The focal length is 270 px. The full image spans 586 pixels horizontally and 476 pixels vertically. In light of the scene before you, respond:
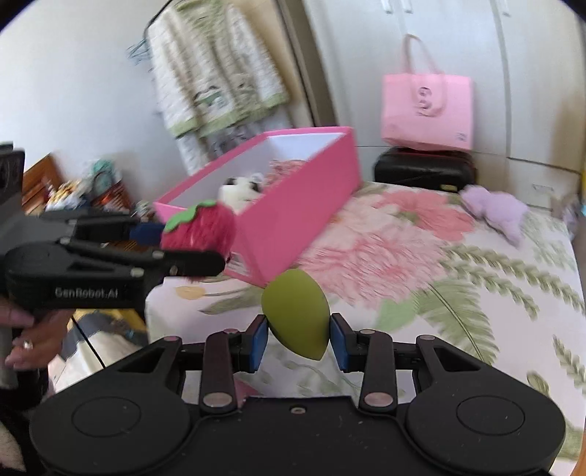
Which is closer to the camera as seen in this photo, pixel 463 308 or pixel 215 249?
pixel 215 249

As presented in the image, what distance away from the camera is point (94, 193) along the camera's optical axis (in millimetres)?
1085

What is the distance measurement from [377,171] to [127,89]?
55.40 inches

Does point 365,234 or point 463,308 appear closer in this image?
point 463,308

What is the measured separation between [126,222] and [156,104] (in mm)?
1561

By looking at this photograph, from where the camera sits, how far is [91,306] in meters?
0.101

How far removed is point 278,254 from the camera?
12.91 inches

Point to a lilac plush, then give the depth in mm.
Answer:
[494,212], 294 mm

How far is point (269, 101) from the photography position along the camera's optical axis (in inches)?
41.78

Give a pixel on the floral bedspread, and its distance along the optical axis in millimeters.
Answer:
[457, 293], 253 millimeters

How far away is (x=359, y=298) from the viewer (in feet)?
0.941

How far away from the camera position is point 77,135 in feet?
3.229

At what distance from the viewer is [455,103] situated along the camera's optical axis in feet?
2.122

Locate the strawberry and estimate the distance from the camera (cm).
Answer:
[199,229], 16.7 cm

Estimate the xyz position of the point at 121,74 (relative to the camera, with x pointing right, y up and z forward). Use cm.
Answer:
(-97.7, 103.1, 101.7)

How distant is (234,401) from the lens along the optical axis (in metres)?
0.058

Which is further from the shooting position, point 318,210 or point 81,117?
point 81,117

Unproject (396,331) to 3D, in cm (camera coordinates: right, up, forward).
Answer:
(9.6, -6.9, 24.3)

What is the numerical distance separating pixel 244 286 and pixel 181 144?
0.923m

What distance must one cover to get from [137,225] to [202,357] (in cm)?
15.0

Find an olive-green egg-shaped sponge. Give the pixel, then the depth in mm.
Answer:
[296,315], 134 mm

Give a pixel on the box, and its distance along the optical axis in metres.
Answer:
(293, 219), 0.334 metres
